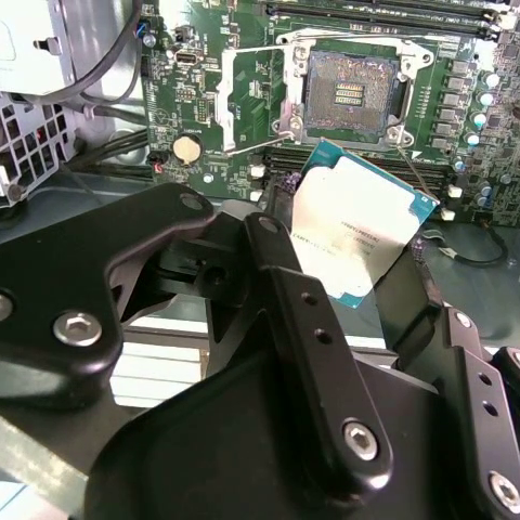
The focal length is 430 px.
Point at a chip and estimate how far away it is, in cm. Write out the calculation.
Pixel: (351, 89)
Endpoints: (306, 88), (393, 98)
Size in the image = √((393 - 306)² + (98 - 88)²) = 88 px
Physical size ≈ 5.9 cm
Depth = focal length × physical size / size in the image = 430 × 5.9 / 88 = 28.8 cm
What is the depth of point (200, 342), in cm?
22.4
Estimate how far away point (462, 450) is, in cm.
7.5
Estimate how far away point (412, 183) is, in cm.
32.7
